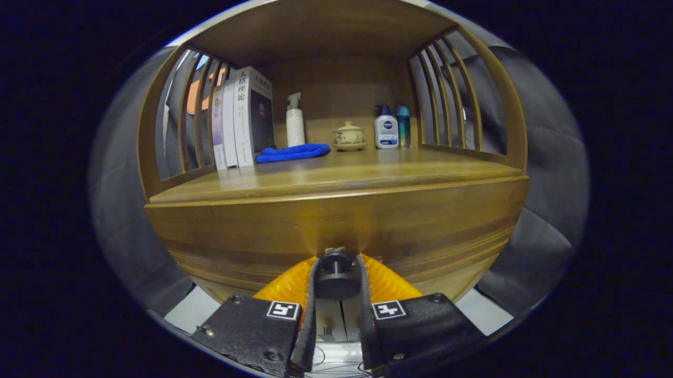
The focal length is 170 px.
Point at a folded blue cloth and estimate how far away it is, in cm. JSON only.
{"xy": [293, 153], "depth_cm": 31.7}
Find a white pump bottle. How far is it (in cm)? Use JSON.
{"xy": [386, 128], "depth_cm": 40.2}
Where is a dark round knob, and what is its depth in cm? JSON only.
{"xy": [336, 262], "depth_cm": 12.7}
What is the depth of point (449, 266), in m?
0.15
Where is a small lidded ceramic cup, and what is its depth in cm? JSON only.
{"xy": [348, 135], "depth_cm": 37.0}
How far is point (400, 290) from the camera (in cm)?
8.2
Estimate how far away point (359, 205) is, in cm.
12.5
